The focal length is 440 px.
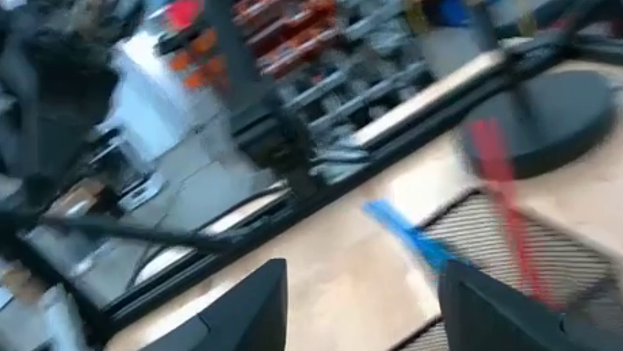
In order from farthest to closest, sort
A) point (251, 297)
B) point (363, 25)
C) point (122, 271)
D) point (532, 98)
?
1. point (122, 271)
2. point (363, 25)
3. point (532, 98)
4. point (251, 297)

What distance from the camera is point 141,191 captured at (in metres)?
5.124

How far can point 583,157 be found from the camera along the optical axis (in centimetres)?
37.5

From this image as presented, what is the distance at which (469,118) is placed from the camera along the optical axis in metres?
0.494

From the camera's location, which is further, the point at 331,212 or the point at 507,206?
the point at 331,212

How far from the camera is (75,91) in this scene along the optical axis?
0.869 ft

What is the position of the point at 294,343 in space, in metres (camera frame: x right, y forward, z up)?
(-0.015, 0.388, -0.152)

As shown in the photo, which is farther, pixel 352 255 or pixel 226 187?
pixel 226 187

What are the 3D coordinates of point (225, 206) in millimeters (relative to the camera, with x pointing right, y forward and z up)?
(-689, 3511, -254)

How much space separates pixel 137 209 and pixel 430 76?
13.003ft

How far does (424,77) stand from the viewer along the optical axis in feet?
7.186

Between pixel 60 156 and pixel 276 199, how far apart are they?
40.8 cm

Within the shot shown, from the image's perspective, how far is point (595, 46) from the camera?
0.485 metres

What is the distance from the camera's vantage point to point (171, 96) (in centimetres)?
502.3

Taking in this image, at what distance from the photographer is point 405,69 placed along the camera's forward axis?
215.3cm

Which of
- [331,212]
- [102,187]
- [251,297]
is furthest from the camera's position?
[102,187]

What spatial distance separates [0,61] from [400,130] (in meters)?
0.456

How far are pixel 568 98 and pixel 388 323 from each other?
275 mm

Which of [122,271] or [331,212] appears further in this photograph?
[122,271]

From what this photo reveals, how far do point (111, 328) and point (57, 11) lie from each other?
1.641 feet

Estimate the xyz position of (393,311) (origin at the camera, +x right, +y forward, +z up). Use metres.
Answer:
(0.067, 0.352, -0.111)

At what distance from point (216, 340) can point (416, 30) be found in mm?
2283

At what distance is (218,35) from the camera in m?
0.576
